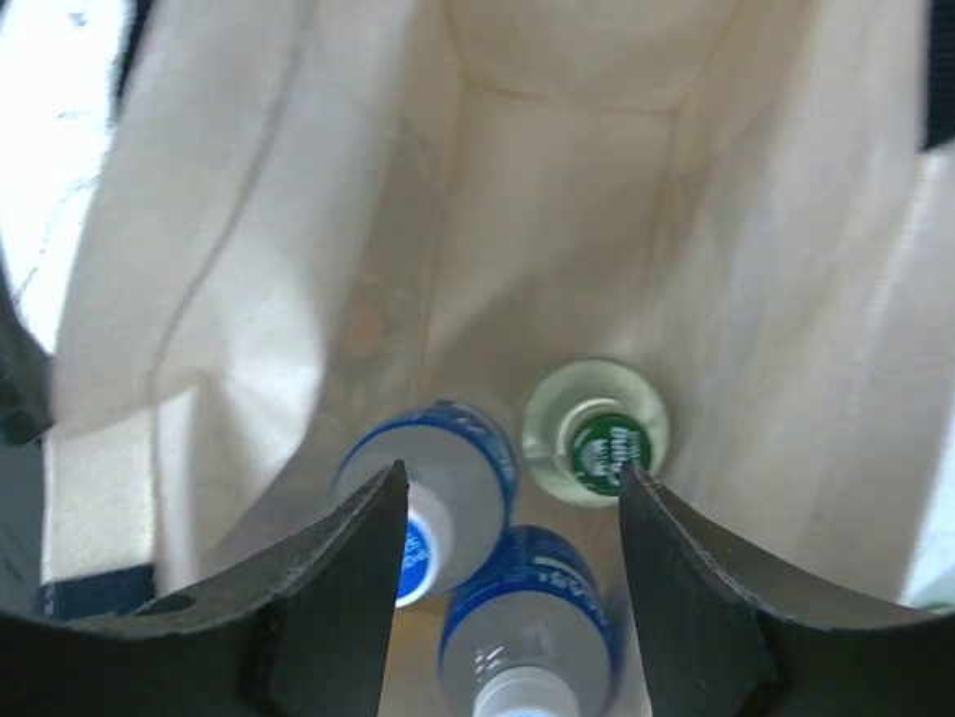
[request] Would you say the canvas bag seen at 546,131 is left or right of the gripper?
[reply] right
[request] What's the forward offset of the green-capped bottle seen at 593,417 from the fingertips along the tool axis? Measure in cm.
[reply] 4.7 centimetres
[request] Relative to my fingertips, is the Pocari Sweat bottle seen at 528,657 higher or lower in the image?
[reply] lower
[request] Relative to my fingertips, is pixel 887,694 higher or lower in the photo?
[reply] lower
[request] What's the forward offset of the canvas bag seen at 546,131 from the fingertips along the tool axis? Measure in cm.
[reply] 26.2 centimetres
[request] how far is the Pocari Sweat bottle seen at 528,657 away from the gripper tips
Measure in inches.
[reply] 3.3 inches
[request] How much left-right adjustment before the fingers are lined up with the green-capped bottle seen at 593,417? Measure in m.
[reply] 0.026 metres to the right
